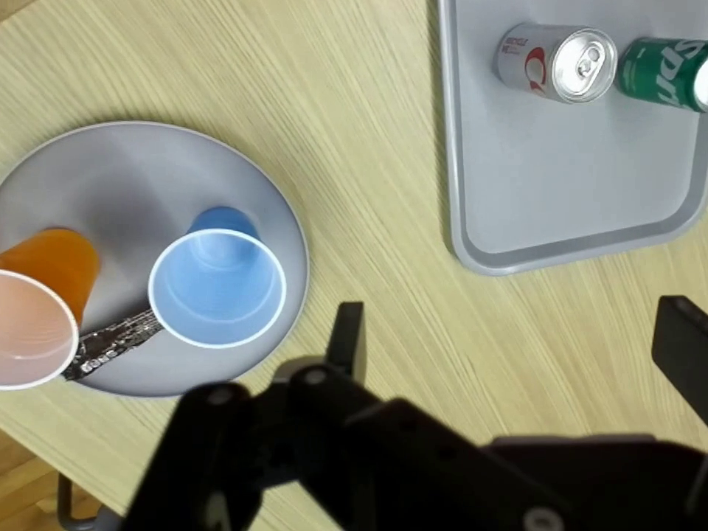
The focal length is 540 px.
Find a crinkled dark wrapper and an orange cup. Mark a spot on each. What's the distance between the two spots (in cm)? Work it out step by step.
Crinkled dark wrapper: pixel (110, 341), depth ≈ 47.4 cm
Orange cup: pixel (9, 303), depth ≈ 40.5 cm
Gap in the image plane ≈ 5.5 cm
Depth gap = 47.4 - 40.5 = 6.9 cm
Total distance = sqrt(gap in the image plane^2 + depth gap^2) = sqrt(5.5^2 + 6.9^2) = 8.8 cm
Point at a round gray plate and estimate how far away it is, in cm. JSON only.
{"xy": [120, 179], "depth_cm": 44.8}
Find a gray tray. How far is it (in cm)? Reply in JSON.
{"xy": [582, 178], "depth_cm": 56.2}
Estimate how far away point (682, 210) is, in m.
0.607
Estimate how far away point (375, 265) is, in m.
0.543
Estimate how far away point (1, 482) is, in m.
1.314
